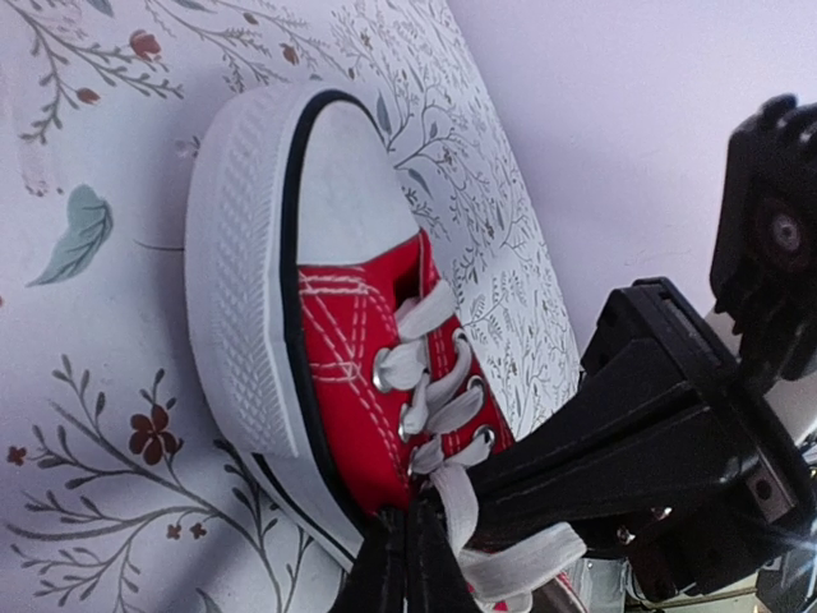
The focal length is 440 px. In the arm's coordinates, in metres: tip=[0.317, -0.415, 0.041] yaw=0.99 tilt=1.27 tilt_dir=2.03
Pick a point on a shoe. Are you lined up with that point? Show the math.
Shoe: pixel (345, 382)
Spot straight below the gripper: (406, 520)
Error right in the picture ≈ -0.028 m
Error up in the picture ≈ 0.026 m
Picture right, in the arm's axes = (cos(yaw), sin(yaw)) = (cos(0.99), sin(0.99)) = (0.549, 0.836)
Picture up, in the arm's axes = (-sin(yaw), cos(yaw)) = (-0.836, 0.549)
Move = error right · picture right + error up · picture up = -0.028 · (0.549, 0.836) + 0.026 · (-0.836, 0.549) = (-0.037, -0.009) m
Target = tip + move = (0.317, -0.415) + (-0.037, -0.009) = (0.280, -0.424) m
Distance to move = √((-0.037)² + (-0.009)²) = 0.038 m
Lined up (within 0.02 m)? 0.038 ≥ 0.02, so no
